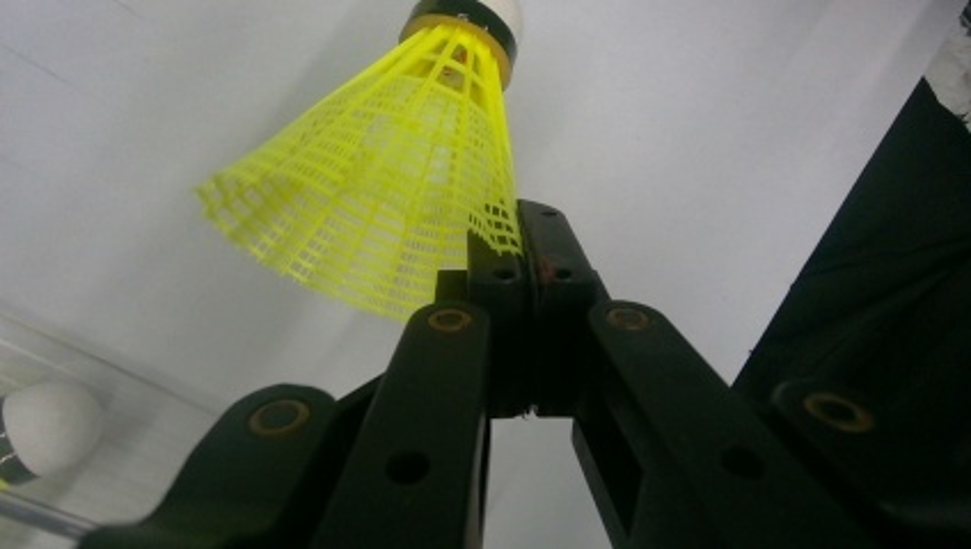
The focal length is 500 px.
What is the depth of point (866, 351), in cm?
28.8
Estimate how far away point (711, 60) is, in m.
0.210
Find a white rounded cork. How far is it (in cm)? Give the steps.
Pixel: (46, 426)
Opposite edges: (35, 384), (74, 462)
Span in the image = sqrt((74 - 35)**2 + (462 - 384)**2) = 87 px
Physical span ~ 2.6 cm
Distance from the camera = focal length * physical span / span in the image = 500 * 2.6 / 87 = 14.9 cm
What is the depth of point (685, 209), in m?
0.215
